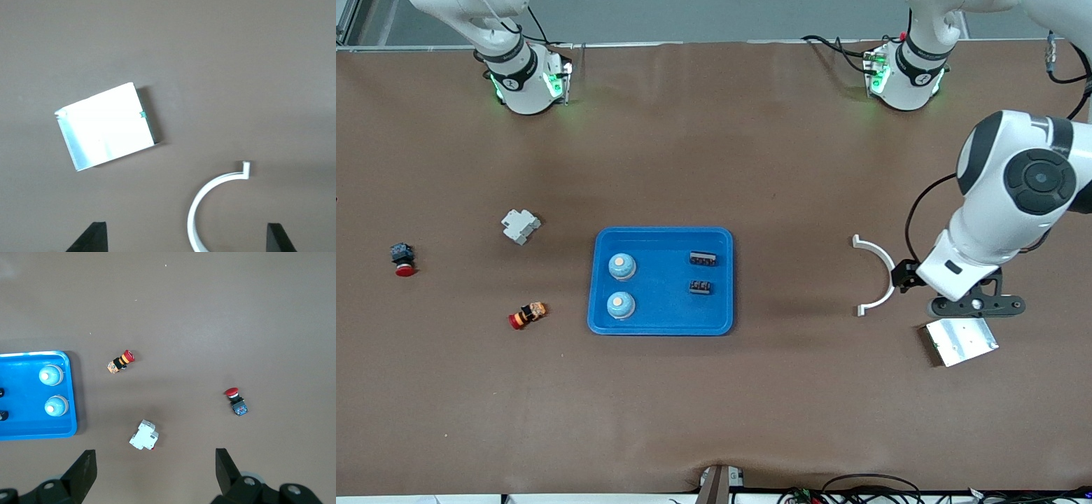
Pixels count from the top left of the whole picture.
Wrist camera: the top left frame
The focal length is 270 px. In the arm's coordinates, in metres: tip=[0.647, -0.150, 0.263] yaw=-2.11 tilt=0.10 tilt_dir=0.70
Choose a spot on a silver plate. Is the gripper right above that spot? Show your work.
Silver plate: at (107, 127)
Going straight down, the gripper lands at: (213, 164)
Offset right in the image ≈ -0.155 m
Offset up in the image ≈ 0.063 m
Image right, in the arm's axes = (cos(yaw), sin(yaw)) = (cos(-2.11), sin(-2.11)) = (-0.513, -0.858)
Image up, in the arm's axes = (-sin(yaw), cos(yaw)) = (0.858, -0.513)
Move = offset right × image right + offset up × image up = -0.155 × (-0.513, -0.858) + 0.063 × (0.858, -0.513) = (0.134, 0.101) m
Target = tip + move = (0.647, -0.150) + (0.134, 0.101) = (0.781, -0.049) m
Distance to move = √(0.134² + 0.101²) = 0.168 m
Lined up (within 0.02 m)? 0.168 ≥ 0.02, so no
